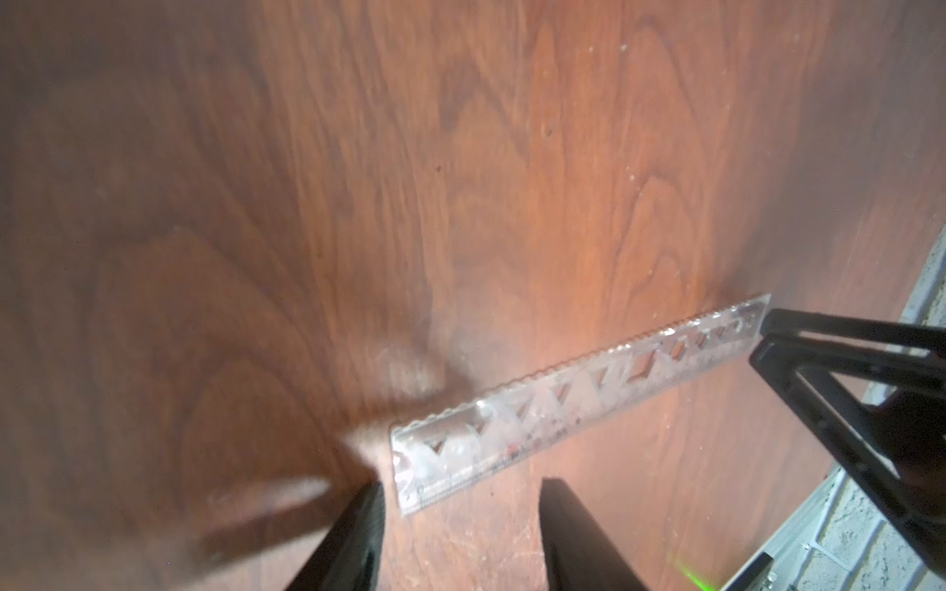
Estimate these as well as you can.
Along the gripper's pointing direction, how far is the fingertip plane from the ruler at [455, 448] (inches)? -> Around 0.6 inches.
